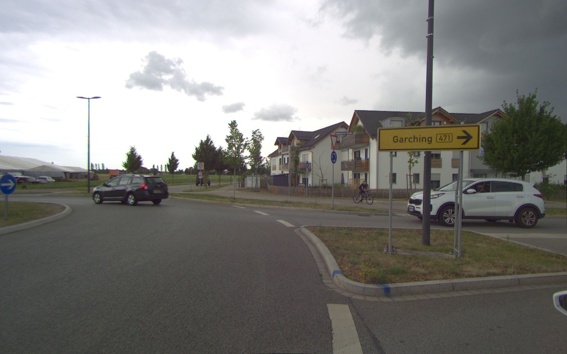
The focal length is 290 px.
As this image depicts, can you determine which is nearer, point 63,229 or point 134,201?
point 63,229

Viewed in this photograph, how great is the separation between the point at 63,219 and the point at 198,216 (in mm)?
3886

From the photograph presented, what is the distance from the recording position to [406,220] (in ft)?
34.4

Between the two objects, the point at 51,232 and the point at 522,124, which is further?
the point at 522,124

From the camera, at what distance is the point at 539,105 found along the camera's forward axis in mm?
17555

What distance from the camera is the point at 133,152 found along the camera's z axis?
142 feet

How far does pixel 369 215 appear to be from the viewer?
12.0 m

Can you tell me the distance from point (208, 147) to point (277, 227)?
3172 centimetres

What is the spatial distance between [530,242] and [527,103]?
52.4 ft

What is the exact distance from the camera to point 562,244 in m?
6.65

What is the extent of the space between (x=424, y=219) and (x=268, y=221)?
584 cm

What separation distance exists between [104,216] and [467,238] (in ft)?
34.9

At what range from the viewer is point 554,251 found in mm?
5823

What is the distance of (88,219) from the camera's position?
894 cm

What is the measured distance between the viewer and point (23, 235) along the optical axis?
636 cm

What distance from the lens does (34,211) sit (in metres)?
10.0

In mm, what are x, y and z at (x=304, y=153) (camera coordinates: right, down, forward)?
(2971, -3884, 45888)

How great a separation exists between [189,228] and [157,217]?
2.49 metres

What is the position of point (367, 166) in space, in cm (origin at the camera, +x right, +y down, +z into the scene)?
(955, -139, 3395)

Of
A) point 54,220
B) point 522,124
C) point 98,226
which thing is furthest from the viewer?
point 522,124

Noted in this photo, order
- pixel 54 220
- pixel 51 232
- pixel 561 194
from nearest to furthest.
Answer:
pixel 51 232
pixel 54 220
pixel 561 194

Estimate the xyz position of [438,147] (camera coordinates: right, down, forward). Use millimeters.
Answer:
(2855, -562, 5428)

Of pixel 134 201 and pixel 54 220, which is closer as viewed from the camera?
pixel 54 220
